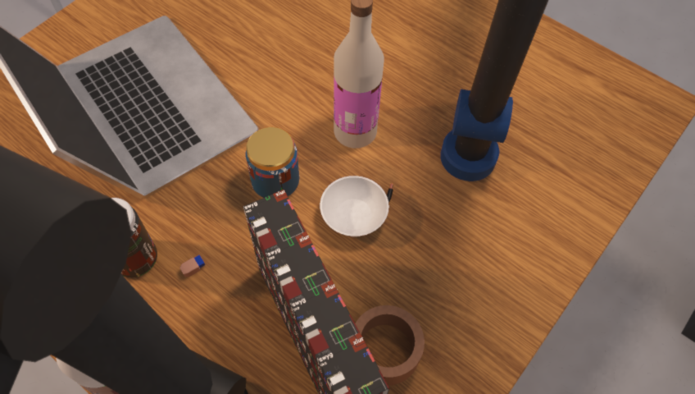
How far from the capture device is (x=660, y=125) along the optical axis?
1.14 meters

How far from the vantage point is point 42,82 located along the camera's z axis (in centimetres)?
101.1

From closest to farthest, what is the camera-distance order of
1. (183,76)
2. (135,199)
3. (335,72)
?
(335,72) → (135,199) → (183,76)

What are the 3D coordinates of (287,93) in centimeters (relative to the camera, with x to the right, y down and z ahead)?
(-11.0, -18.8, 116.3)

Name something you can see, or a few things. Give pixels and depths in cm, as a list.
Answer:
- bowl (354, 206): 104.5 cm
- plug (192, 266): 97.3 cm
- jar (272, 162): 96.6 cm

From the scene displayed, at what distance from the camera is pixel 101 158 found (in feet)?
3.23

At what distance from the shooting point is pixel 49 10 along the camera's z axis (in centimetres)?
244.7

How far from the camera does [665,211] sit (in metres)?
2.06

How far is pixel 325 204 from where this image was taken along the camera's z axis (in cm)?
102.5

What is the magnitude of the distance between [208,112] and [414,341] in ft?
1.77

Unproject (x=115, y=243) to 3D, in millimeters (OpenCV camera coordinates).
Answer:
(-132, 26, 363)

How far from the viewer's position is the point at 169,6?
4.153ft

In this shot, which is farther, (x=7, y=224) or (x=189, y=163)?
(x=189, y=163)

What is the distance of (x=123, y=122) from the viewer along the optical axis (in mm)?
1110

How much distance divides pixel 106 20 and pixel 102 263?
102.1 centimetres

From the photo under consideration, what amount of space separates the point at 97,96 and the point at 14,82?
23.6 centimetres

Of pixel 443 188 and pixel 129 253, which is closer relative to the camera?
pixel 129 253

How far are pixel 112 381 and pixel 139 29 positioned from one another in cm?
87.2
